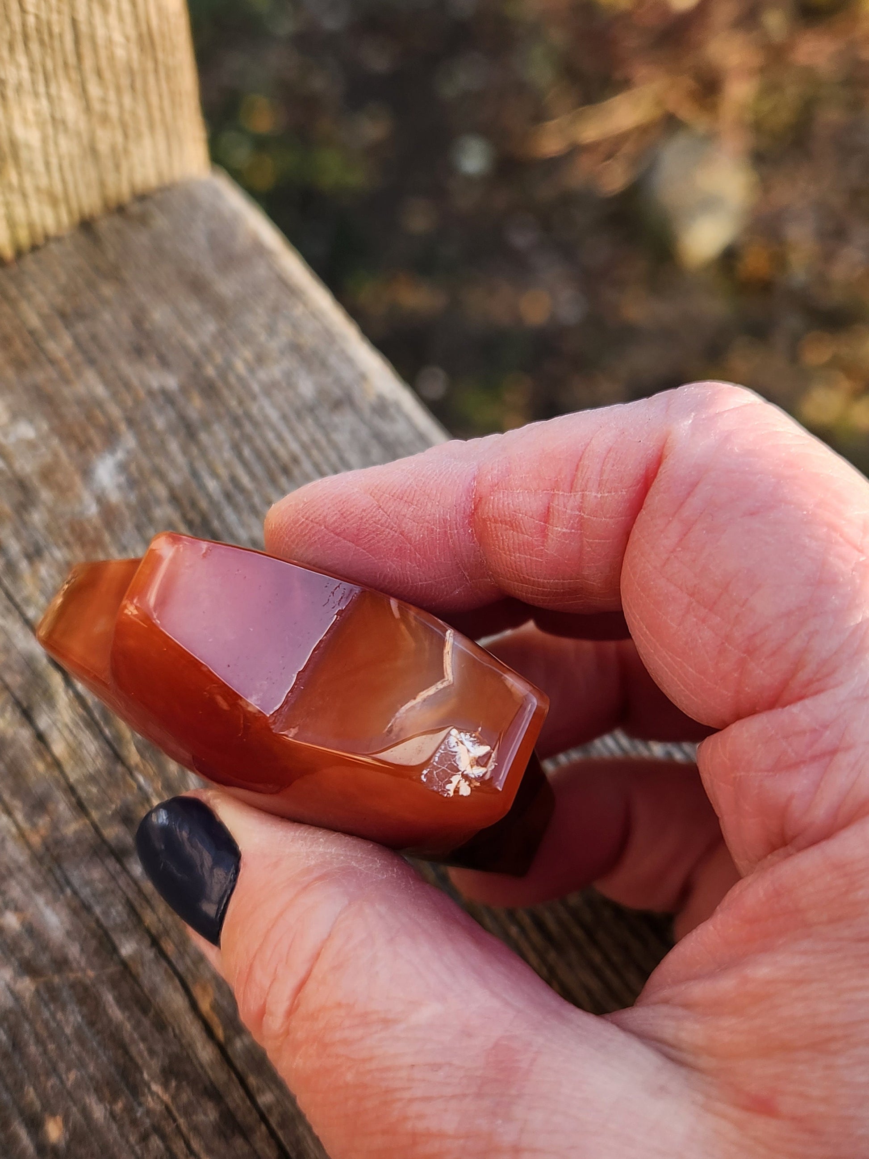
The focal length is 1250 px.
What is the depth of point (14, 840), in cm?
14.5
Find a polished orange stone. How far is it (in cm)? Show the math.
Location: (312, 696)
Edge pixels: (61, 589), (548, 801)
Size in the image = √((548 − 61)² + (801 − 589)²) = 531 px
Actual size ≈ 5.3 cm
Distance from the camera = focal length × actual size / size in the image = 1250 × 5.3 / 531 = 12.5 cm
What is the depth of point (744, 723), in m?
0.127
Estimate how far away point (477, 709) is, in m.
0.123
